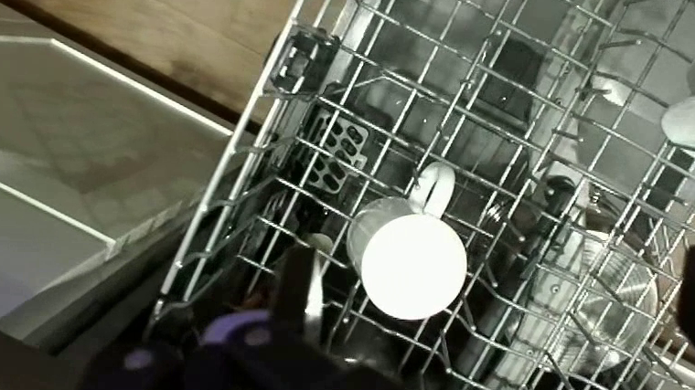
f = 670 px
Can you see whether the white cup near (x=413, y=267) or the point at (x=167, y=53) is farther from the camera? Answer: the point at (x=167, y=53)
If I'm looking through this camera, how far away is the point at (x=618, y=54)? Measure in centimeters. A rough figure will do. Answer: ~58 cm
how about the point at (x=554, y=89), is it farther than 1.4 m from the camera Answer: no
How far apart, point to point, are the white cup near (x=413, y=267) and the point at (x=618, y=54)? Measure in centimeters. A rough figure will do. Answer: ~27 cm
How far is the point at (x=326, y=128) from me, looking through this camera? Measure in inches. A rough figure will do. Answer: ~24 in
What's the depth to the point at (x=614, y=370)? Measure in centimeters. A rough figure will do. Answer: ~64 cm
